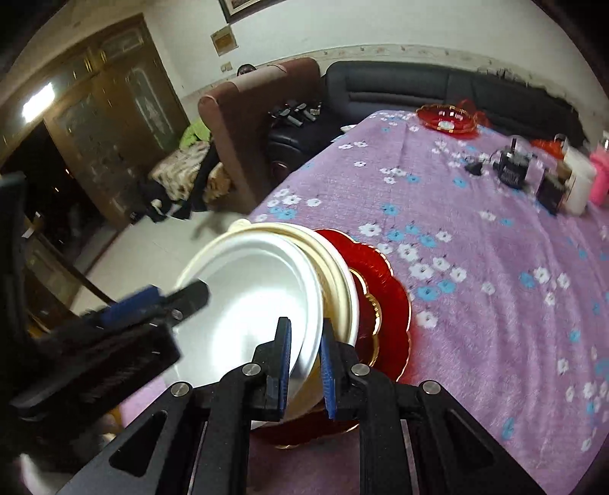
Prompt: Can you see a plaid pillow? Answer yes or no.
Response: no

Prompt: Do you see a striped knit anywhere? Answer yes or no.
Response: no

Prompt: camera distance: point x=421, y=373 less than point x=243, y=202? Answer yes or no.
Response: yes

